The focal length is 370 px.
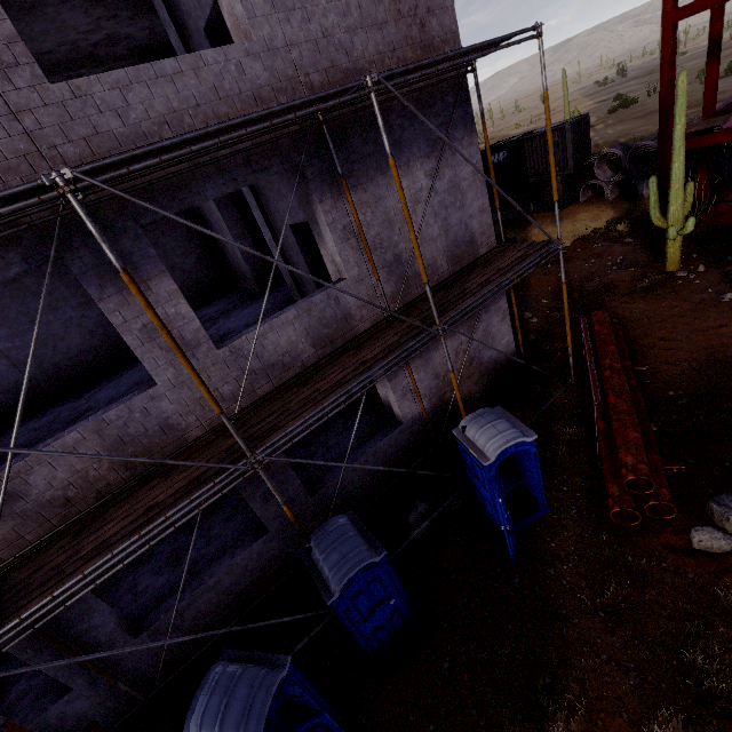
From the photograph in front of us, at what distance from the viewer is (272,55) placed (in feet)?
19.3

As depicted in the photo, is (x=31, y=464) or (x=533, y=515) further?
(x=533, y=515)

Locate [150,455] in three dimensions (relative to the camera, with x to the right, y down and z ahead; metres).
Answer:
(-3.69, 1.54, 6.26)

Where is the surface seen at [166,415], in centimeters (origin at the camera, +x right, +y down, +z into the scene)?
(-341, 85, 625)

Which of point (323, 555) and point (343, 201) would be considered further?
point (343, 201)

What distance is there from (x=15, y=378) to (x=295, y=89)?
1181 cm

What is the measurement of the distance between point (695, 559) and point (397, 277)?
24.5 ft

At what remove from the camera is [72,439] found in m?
5.60

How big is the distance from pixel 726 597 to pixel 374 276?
790cm

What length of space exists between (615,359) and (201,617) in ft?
37.1

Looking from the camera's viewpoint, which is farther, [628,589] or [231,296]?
[231,296]

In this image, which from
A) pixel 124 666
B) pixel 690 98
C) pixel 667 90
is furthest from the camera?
pixel 690 98

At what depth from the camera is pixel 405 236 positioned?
8094 mm

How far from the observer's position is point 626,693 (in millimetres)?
5141

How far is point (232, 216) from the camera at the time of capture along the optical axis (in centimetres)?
1325

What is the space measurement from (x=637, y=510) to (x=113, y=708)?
10.4 m

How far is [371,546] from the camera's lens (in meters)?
5.98

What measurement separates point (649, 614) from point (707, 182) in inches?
789

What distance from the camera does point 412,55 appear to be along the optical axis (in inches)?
283

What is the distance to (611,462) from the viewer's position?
750cm

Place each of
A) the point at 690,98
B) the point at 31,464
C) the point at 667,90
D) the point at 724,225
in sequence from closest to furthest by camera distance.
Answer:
the point at 31,464 → the point at 667,90 → the point at 724,225 → the point at 690,98

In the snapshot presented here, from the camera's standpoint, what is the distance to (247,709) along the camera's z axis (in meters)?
4.47

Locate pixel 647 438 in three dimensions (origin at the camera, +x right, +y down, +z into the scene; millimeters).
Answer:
(5910, 1522, 7672)
